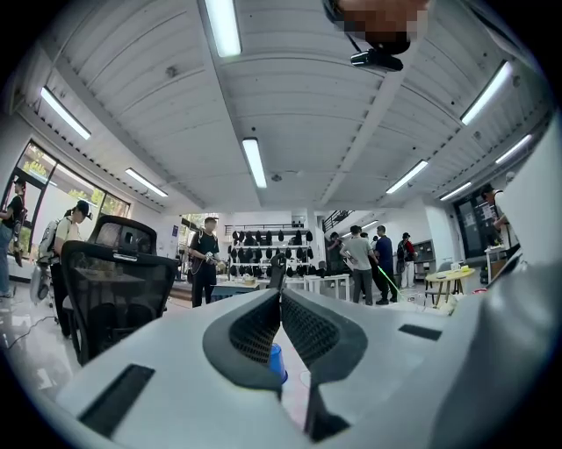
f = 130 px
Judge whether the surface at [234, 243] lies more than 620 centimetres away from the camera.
No
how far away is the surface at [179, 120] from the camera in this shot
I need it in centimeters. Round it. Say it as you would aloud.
One hundred thirty-four centimetres
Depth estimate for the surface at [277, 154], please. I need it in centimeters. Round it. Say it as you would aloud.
Two hundred twenty-four centimetres
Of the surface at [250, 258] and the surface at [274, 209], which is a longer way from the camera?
The surface at [274, 209]
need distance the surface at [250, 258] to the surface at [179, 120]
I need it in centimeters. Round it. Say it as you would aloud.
Three hundred two centimetres
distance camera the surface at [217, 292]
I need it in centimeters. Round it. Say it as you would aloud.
One hundred eighty-one centimetres
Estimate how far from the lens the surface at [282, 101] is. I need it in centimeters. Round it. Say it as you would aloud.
One hundred thirty-one centimetres
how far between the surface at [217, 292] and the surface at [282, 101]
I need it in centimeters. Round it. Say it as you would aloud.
Two hundred eighty-two centimetres
